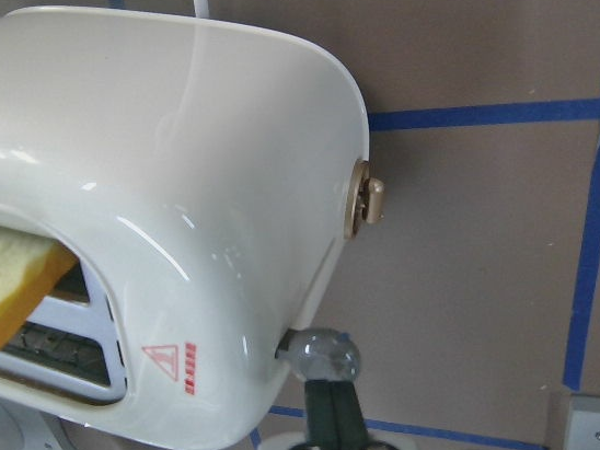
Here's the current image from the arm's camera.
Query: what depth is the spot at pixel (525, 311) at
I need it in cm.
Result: 30.2 centimeters, roughly.
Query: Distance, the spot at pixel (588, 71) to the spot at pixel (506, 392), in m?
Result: It comes to 0.211 meters.
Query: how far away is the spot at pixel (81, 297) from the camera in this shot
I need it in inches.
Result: I'd estimate 6.6 inches.
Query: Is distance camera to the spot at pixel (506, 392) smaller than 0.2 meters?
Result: nope
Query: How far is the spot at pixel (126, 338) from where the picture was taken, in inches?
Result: I'd estimate 6.3 inches.
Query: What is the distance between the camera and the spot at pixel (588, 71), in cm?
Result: The camera is 22.8 centimeters from the spot at pixel (588, 71).
